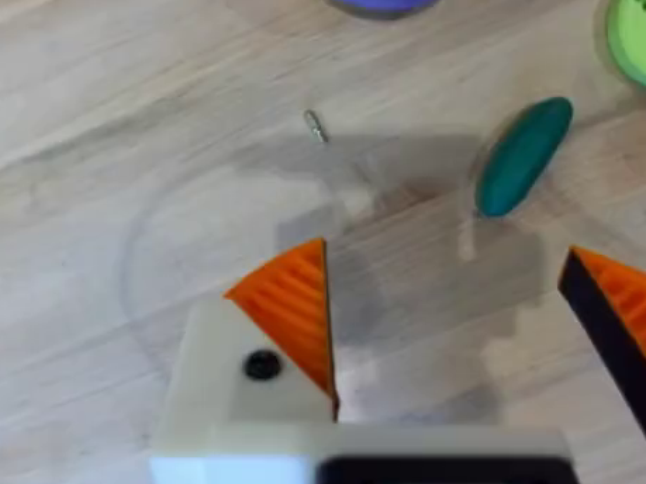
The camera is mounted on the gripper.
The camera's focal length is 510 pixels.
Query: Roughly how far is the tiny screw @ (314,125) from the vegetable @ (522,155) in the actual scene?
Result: 0.141 meters.
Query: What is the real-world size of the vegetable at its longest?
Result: 0.090 meters.
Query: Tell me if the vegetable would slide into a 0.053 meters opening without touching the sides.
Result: Yes.
